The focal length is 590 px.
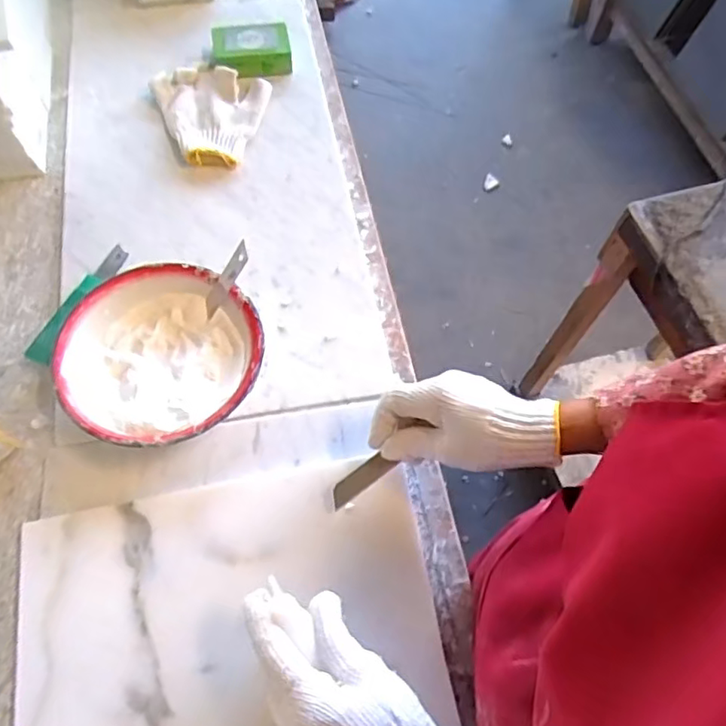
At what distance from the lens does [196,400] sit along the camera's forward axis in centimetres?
50.1

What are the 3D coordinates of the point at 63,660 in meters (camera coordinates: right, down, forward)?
(-0.217, 0.215, 0.430)

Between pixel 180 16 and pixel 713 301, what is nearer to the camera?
pixel 713 301

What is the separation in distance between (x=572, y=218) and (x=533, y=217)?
11.4 centimetres

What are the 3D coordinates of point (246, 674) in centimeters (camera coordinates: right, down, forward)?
(-8.4, 22.6, 43.0)

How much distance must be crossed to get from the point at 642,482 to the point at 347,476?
0.943 feet

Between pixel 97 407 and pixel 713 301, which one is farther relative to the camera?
pixel 713 301

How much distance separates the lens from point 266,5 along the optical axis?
827mm

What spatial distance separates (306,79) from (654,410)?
65.7 centimetres

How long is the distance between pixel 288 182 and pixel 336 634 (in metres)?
0.48

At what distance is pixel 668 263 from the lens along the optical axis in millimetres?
732

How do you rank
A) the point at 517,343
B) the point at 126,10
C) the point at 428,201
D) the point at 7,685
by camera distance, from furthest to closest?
the point at 428,201
the point at 517,343
the point at 126,10
the point at 7,685

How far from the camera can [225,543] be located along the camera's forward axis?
471mm

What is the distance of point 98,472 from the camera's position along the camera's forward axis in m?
0.50

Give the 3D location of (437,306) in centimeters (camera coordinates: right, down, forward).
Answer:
(21.3, -16.0, 168.9)

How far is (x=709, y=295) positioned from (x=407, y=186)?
1257 mm

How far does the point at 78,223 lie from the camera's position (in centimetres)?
63.2

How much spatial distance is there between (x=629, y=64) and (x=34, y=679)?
2.50 m

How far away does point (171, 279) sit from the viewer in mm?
551

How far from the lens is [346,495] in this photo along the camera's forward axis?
482 mm

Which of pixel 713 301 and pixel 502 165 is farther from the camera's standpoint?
pixel 502 165

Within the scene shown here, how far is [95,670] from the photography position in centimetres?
42.8

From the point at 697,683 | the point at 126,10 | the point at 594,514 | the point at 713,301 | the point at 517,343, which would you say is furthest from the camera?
the point at 517,343
